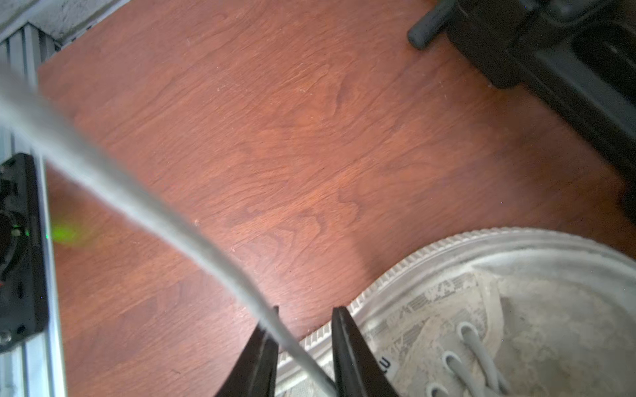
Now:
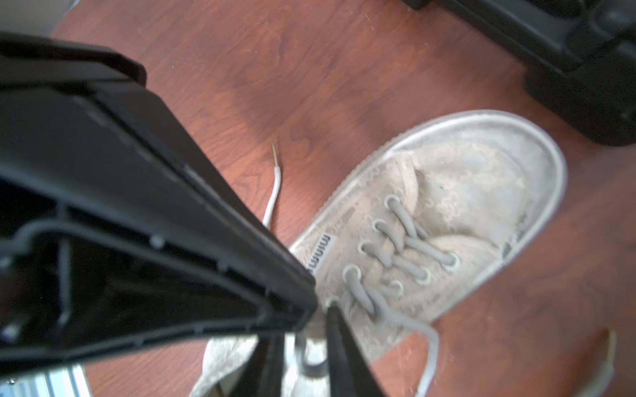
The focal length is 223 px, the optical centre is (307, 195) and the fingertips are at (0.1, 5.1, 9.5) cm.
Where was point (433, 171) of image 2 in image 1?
[518, 301]
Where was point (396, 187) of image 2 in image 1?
[474, 314]
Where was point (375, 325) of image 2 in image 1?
out of view
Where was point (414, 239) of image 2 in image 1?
[496, 393]
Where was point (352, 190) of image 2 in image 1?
[417, 300]
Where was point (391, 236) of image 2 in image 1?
[470, 386]
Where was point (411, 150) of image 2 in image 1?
[498, 274]
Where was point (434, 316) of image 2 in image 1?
out of view
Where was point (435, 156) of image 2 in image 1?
[528, 290]
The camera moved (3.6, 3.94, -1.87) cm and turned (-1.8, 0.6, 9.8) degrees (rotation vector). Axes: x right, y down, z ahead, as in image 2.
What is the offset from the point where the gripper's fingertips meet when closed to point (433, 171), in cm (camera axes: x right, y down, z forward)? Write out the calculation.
Match in image 1: (518, 301)
Lens distortion: small
With the camera's turn undone = (518, 301) rotated by (1.8, -0.6, -9.8) degrees = (525, 255)
Disparity in x = 525 - 433 = 92 px
Pixels from centre = 525 - 307 = 218 px
Depth = (focal length · move right - pixels from centre · move ahead) / disparity = (223 · 3.6 - 218 · (-1.87)) / 92 = (802.8 - (-407.66)) / 92 = 1210.46 / 92 = 13.2 cm
Right of the camera = (x - centre x) · depth / focal length = (433 - 307) · 13.2 / 223 = 7.5 cm
Down from the camera = (y - centre y) · depth / focal length = (171 - 195) · 13.2 / 223 = -1.4 cm
From the fingertips = (right, down, depth) - fingertips = (7.5, -1.4, 13.2) - (0.1, 5.1, 9.5) = (7.4, -6.5, 3.7) cm
Would the fingertips close on that exact spot? no
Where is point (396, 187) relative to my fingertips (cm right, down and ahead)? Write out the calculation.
Match in image 1: (474, 314)
Lens distortion: small
With the camera's turn undone = (474, 314) rotated by (1.8, -0.6, -9.8) degrees = (485, 275)
Disparity in x = 485 - 396 = 89 px
Pixels from centre = 485 - 307 = 178 px
Depth = (focal length · move right - pixels from centre · move ahead) / disparity = (223 · 3.6 - 178 · (-1.87)) / 89 = (802.8 - (-332.86)) / 89 = 1135.66 / 89 = 12.8 cm
Right of the camera = (x - centre x) · depth / focal length = (396 - 307) · 12.8 / 223 = 5.1 cm
Down from the camera = (y - centre y) · depth / focal length = (187 - 195) · 12.8 / 223 = -0.5 cm
From the fingertips = (right, down, depth) - fingertips = (5.1, -0.5, 12.8) - (0.1, 5.1, 9.5) = (5.0, -5.6, 3.3) cm
Would the fingertips close on that exact spot? no
